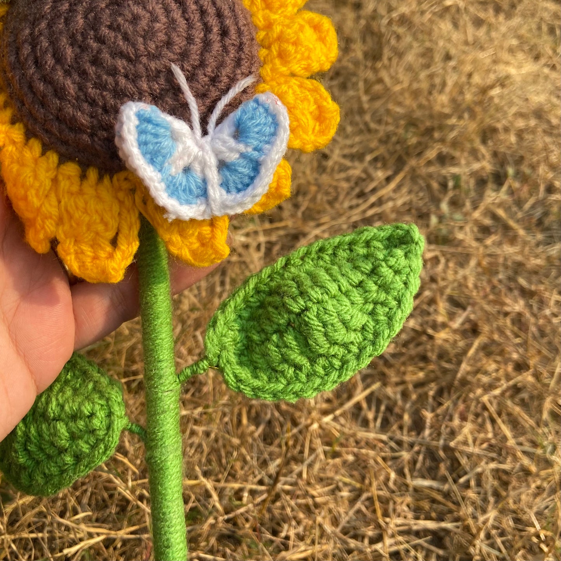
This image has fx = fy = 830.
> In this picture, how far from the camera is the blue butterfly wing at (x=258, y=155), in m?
about 0.309m
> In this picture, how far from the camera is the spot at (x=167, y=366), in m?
about 0.354m
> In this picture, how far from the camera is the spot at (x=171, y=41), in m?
about 0.316m
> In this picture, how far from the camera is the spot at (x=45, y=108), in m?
about 0.316m
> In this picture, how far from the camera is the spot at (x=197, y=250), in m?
about 0.327m
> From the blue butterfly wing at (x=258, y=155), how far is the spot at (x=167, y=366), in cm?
about 10.3cm
